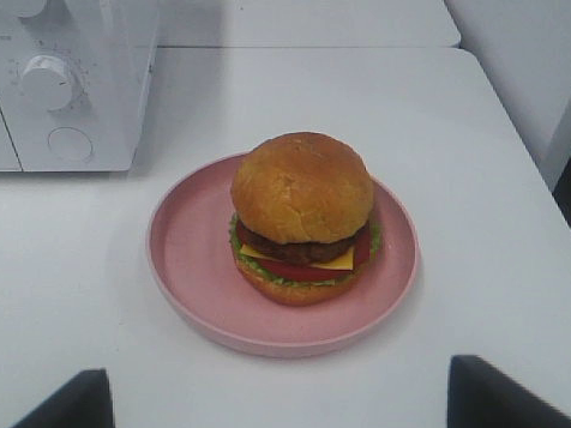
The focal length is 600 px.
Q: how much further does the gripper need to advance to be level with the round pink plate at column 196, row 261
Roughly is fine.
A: 33 cm more.
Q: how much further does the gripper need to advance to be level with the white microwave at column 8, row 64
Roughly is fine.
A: 37 cm more.
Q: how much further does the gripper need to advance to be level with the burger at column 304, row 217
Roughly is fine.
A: 27 cm more.
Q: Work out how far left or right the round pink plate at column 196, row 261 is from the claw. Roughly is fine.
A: 5 cm left, approximately.
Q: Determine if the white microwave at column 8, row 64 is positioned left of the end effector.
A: Yes.
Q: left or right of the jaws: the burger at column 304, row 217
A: Pretty sure it's right.
